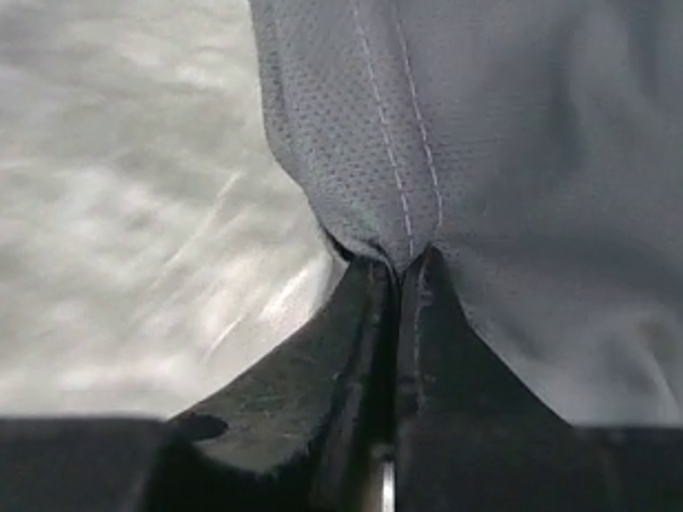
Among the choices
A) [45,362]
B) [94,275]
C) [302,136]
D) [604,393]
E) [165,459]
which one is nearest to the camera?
[165,459]

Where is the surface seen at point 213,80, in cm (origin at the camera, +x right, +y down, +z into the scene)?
(-3.0, -4.2, 20.9)

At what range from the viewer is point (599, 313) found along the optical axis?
200 mm

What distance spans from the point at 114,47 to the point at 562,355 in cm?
13.0

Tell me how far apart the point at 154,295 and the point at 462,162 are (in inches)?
4.28

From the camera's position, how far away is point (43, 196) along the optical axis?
0.243 m

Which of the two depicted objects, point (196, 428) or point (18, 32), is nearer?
point (196, 428)

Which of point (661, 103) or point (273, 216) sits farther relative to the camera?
point (273, 216)

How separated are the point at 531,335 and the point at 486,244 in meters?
0.027

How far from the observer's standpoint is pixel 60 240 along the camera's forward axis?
0.821 ft

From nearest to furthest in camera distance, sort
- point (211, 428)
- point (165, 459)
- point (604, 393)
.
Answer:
point (165, 459) < point (211, 428) < point (604, 393)

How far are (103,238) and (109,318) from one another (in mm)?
28

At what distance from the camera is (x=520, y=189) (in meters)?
0.186

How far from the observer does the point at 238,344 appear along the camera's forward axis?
254mm

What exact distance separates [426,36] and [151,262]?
4.35 inches

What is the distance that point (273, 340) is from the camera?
0.250 m

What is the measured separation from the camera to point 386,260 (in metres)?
0.139

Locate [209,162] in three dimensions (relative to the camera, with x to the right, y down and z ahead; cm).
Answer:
(-3.3, -2.4, 22.2)

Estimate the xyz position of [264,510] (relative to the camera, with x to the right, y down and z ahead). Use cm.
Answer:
(-0.4, 1.4, 4.9)

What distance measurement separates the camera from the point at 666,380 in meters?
0.209

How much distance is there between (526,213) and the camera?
0.617ft

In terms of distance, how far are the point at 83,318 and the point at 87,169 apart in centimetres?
5.1

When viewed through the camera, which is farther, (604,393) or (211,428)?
(604,393)
